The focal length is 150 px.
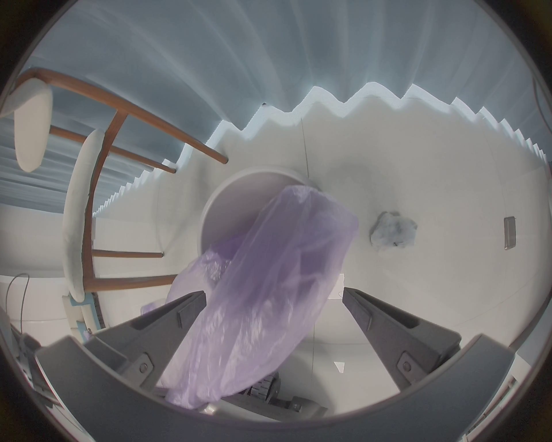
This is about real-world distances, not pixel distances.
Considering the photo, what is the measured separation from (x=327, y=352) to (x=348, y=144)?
2.060ft

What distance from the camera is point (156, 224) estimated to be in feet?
2.24

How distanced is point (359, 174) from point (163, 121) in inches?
21.73

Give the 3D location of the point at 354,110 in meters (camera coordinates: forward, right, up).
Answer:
(0.390, 0.263, 0.370)

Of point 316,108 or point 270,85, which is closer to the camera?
point 270,85

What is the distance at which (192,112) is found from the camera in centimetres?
40.6

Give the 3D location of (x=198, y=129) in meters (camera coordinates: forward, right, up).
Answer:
(0.482, -0.299, 0.357)

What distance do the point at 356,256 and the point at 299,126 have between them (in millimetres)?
436

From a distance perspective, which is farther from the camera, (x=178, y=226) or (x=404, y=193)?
(x=178, y=226)

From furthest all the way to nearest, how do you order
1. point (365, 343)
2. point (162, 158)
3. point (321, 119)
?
1. point (162, 158)
2. point (321, 119)
3. point (365, 343)

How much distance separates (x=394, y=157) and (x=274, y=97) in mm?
415

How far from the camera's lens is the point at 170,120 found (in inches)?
15.31

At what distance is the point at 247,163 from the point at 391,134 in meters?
0.48

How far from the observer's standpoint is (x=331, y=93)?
0.38 meters

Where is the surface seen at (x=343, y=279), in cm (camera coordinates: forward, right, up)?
(36.9, 18.4, -15.5)

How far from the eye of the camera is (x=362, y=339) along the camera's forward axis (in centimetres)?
31.8

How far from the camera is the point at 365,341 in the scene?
315 mm

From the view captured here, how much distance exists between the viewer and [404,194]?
334mm

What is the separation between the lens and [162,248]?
0.65 meters

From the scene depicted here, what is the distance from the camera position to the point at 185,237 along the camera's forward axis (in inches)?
23.41

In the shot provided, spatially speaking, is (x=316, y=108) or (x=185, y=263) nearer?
(x=316, y=108)

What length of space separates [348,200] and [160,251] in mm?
879

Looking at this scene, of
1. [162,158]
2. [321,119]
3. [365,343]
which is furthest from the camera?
[162,158]
